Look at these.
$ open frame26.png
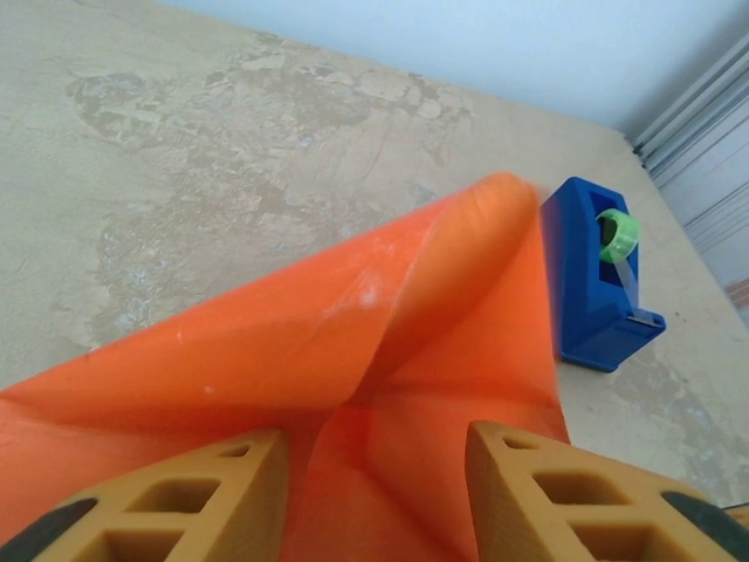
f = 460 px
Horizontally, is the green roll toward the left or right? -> Right
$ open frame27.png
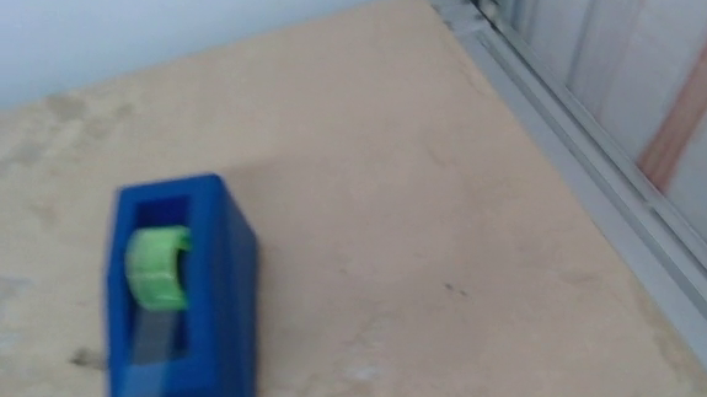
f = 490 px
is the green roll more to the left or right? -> Left
